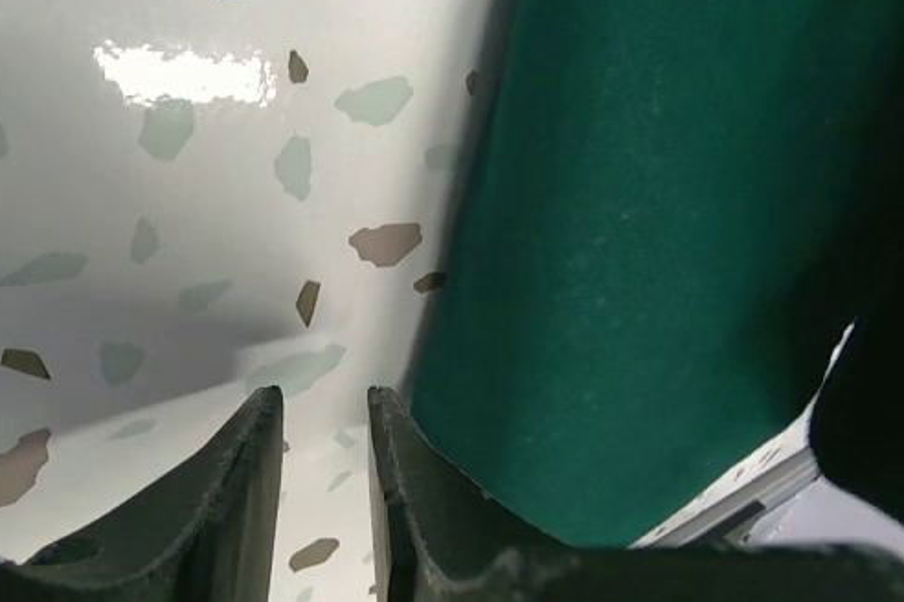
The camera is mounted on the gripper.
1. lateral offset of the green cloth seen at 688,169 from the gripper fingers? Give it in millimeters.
Something like 72 millimeters to the right.
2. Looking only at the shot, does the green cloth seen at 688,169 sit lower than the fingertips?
No.
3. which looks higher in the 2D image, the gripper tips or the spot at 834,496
The gripper tips are higher in the 2D image.
